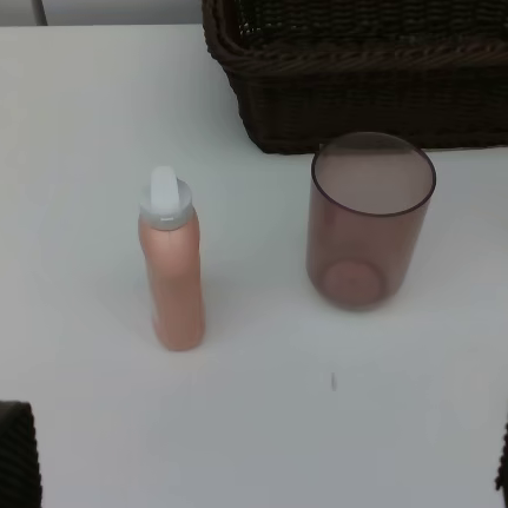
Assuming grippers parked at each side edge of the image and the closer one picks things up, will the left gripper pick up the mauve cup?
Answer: no
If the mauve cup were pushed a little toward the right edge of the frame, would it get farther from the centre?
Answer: yes
